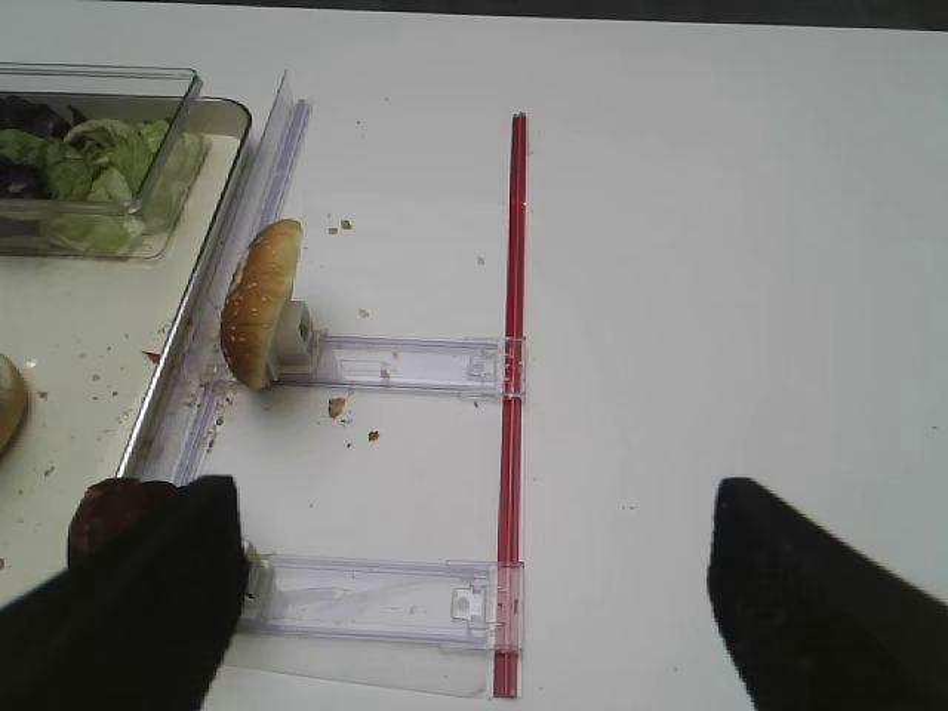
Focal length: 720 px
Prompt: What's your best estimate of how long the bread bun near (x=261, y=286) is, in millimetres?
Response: End to end, the bread bun near (x=261, y=286) spans about 78 millimetres.

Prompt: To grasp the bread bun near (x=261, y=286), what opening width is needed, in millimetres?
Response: The bread bun near (x=261, y=286) measures 28 millimetres across.

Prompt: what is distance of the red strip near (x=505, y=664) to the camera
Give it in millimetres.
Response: From where the picture was taken, the red strip near (x=505, y=664) is about 317 millimetres away.

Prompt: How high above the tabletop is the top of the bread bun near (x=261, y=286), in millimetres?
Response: The top of the bread bun near (x=261, y=286) is 86 millimetres above the tabletop.

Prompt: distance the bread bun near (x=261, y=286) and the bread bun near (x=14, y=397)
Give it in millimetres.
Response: The segment joining the bread bun near (x=261, y=286) and the bread bun near (x=14, y=397) has a length of 152 millimetres.

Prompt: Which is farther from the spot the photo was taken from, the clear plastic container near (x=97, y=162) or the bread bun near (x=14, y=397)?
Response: Of the clear plastic container near (x=97, y=162) and the bread bun near (x=14, y=397), the one with the larger depth is the clear plastic container.

